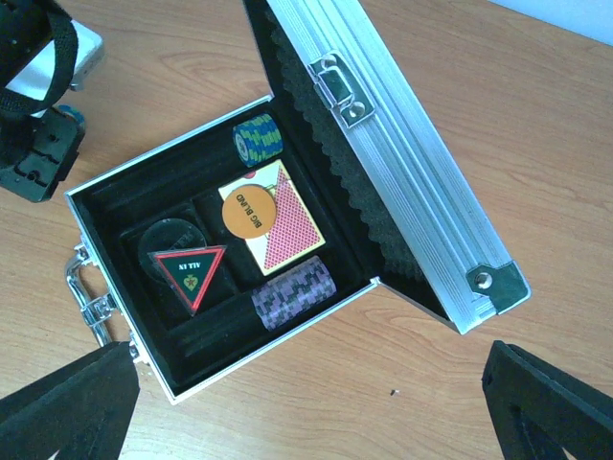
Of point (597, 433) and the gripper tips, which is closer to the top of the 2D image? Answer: The gripper tips are closer to the top edge than point (597, 433).
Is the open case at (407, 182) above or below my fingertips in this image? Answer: The open case at (407, 182) appears above the fingertips in the image.
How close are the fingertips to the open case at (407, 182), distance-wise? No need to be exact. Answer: The gap between the jaw tips and the open case at (407, 182) is about 3 in.
